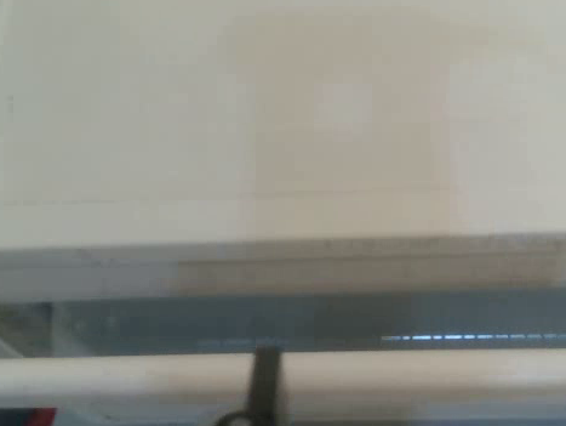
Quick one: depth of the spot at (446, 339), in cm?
56.1 centimetres
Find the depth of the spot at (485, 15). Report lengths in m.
0.331 metres
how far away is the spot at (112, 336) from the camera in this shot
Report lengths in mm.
509 millimetres
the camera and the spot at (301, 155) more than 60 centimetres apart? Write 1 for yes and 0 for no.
0
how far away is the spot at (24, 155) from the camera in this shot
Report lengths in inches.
12.7 inches
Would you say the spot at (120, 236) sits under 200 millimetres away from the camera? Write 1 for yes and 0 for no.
0
